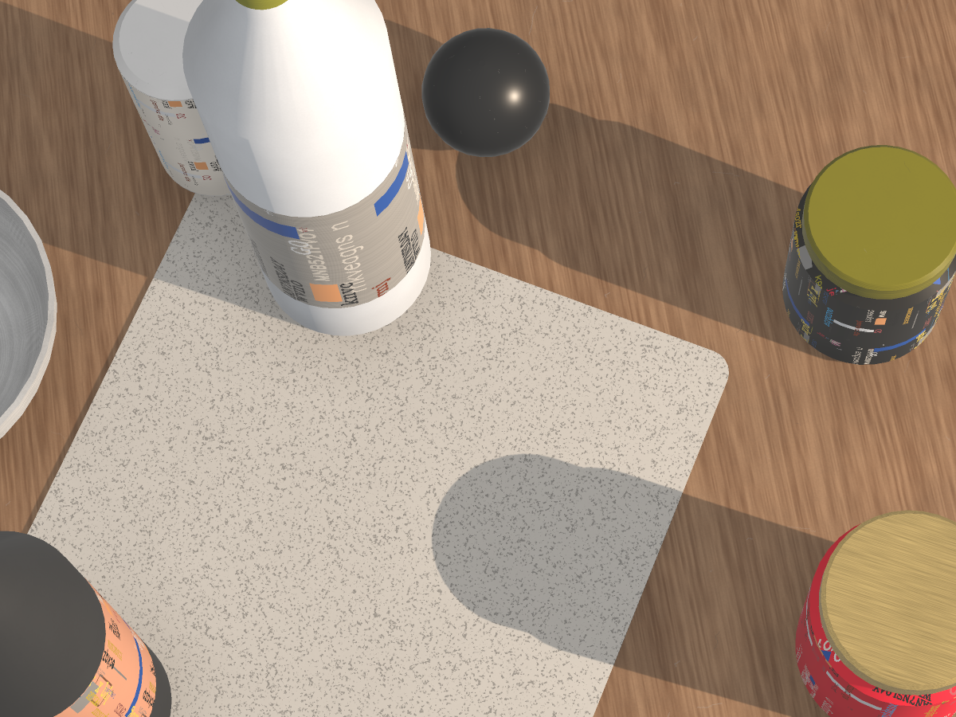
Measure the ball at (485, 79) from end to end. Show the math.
Actual size ≈ 6.5 cm
Edges: (485, 28), (485, 156)
Size in the image = 156 - 28 = 128 px
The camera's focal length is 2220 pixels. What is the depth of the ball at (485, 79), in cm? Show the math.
Depth = focal length × actual size / size in the image = 2220 × 6.5 / 128 = 112.7 cm
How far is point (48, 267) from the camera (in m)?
1.096
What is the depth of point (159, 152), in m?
1.147
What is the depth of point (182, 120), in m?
1.085
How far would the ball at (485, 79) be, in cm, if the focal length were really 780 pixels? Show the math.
Depth = focal length × actual size / size in the image = 780 × 6.5 / 128 = 39.6 cm
